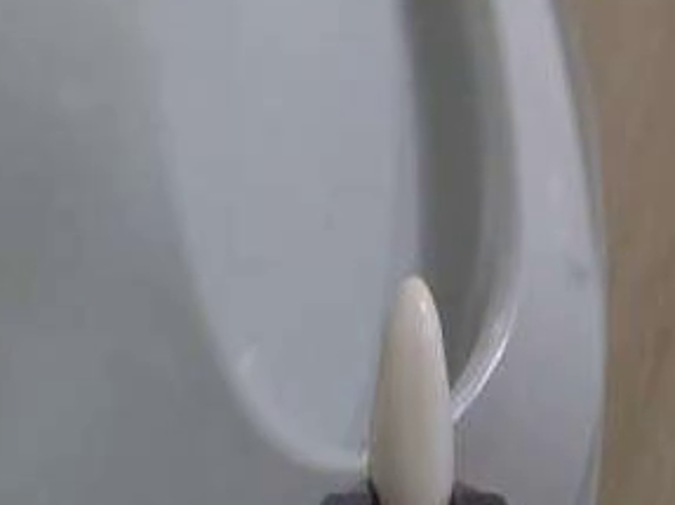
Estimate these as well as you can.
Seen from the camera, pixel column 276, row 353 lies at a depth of 358 mm.
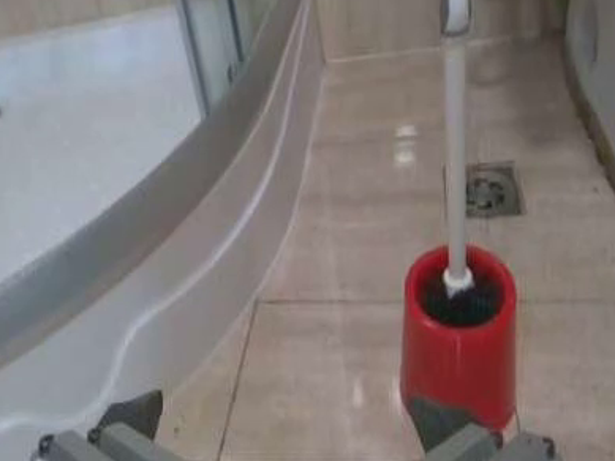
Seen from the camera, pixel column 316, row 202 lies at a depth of 669 mm.
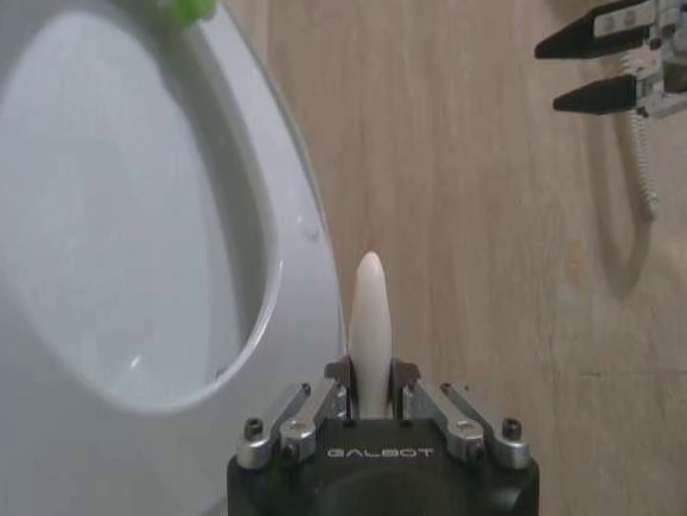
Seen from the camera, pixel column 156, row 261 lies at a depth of 327 mm.
